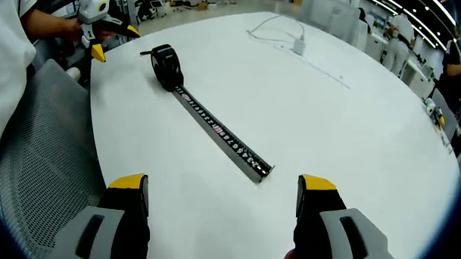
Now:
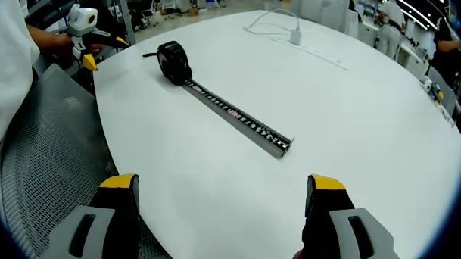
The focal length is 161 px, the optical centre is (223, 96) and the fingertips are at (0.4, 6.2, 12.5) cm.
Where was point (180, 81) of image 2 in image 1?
[171, 87]
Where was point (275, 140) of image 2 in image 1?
[255, 164]
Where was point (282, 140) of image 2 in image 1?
[262, 165]
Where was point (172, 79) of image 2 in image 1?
[163, 84]
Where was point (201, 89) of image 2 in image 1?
[190, 98]
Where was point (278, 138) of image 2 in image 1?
[259, 162]
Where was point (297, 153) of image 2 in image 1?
[277, 179]
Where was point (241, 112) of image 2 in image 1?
[226, 129]
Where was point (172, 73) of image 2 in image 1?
[163, 78]
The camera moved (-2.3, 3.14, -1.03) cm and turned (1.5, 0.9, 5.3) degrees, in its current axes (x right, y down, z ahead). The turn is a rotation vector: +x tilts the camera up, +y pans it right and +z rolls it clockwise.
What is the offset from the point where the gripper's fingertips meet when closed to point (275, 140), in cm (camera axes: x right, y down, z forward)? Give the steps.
Same point in image 1: (255, 164)
Lens distortion: too large to triangulate
Depth by eye ≈ 20.5 cm
Right of the camera ≈ 7.0 cm
Down from the camera ≈ 5.9 cm
Offset = (right, down, depth) − fingertips = (7.0, 5.9, 20.5) − (0.4, 6.2, 12.5) = (6.6, -0.3, 8.0) cm
Would closing now pinch that exact spot? no
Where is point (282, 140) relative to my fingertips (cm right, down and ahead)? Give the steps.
Same point in image 1: (262, 165)
Lens distortion: too large to triangulate
Depth by eye ≈ 20.2 cm
Right of the camera ≈ 8.0 cm
Down from the camera ≈ 5.9 cm
Offset = (right, down, depth) − fingertips = (8.0, 5.9, 20.2) − (0.4, 6.2, 12.5) = (7.6, -0.3, 7.7) cm
Would closing now pinch that exact spot? no
